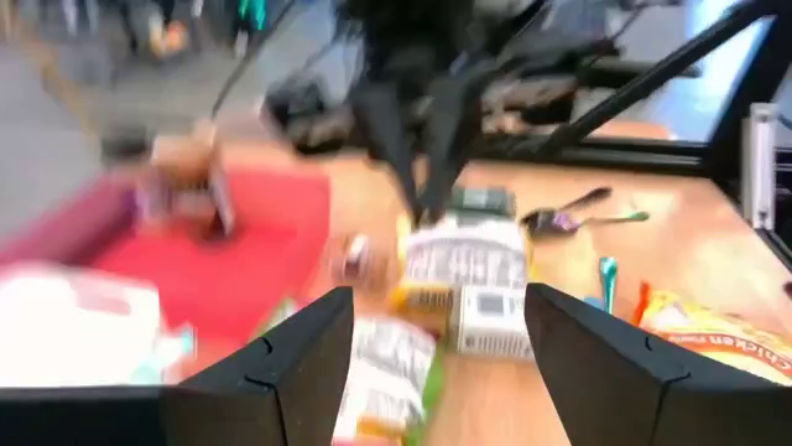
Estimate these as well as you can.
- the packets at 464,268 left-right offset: right: 1.8 in
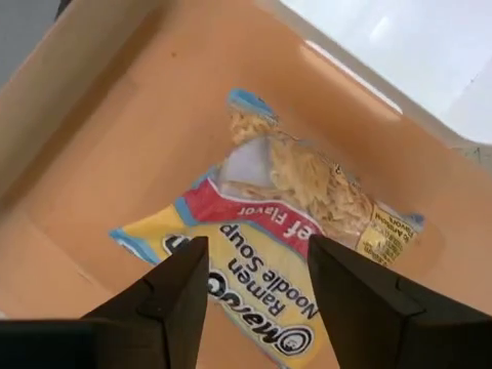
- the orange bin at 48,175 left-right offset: left: 5.0 in
